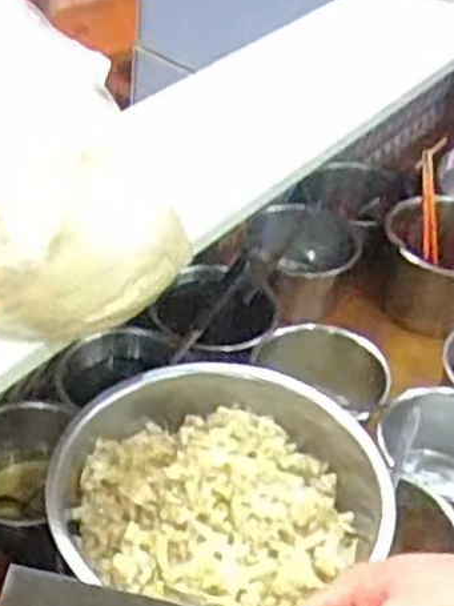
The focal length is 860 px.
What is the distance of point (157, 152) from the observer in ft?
4.293

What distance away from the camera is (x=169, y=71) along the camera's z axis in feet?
5.757

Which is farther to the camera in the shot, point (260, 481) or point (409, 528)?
point (409, 528)

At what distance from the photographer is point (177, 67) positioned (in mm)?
1734

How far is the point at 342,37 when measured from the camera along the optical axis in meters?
1.144

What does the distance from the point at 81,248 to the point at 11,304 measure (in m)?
0.059

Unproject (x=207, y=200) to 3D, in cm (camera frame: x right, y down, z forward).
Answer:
(-3.5, -17.1, 149.6)

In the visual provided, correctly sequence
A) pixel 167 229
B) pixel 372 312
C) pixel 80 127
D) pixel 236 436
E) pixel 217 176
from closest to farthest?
1. pixel 80 127
2. pixel 167 229
3. pixel 236 436
4. pixel 372 312
5. pixel 217 176

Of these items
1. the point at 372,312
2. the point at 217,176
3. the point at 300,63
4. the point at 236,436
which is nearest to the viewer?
the point at 236,436

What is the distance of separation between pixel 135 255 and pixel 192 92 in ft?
2.103

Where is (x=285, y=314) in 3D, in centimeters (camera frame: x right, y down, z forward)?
(6.4, 1.4, 96.2)

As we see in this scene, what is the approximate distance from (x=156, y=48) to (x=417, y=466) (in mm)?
1134

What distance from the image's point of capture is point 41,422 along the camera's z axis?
77.1 centimetres

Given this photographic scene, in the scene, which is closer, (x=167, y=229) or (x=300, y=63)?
(x=167, y=229)

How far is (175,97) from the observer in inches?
46.74

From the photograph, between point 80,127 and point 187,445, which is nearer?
point 80,127

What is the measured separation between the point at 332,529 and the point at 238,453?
0.092 m

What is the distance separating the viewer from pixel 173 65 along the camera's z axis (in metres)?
1.739

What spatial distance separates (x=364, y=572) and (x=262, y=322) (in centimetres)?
54.7

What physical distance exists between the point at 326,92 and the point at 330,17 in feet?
0.778

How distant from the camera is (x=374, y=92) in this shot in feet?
4.205

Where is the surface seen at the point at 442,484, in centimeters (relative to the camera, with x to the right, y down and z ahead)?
(20.9, 17.6, 84.3)

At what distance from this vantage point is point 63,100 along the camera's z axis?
536 mm
